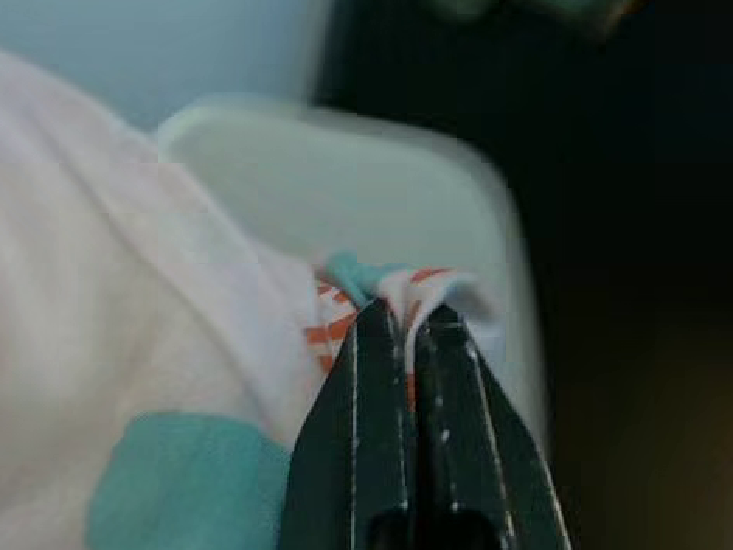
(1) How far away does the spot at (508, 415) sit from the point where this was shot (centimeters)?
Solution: Approx. 7.8cm.
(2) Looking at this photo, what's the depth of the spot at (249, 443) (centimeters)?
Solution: Approx. 8.8cm.
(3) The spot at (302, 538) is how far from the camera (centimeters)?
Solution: Approx. 6.6cm.
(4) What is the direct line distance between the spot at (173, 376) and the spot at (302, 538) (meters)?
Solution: Approx. 0.039m.
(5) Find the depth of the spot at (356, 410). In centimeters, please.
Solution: Approx. 7.7cm.
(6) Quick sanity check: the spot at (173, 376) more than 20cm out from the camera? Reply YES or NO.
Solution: NO.
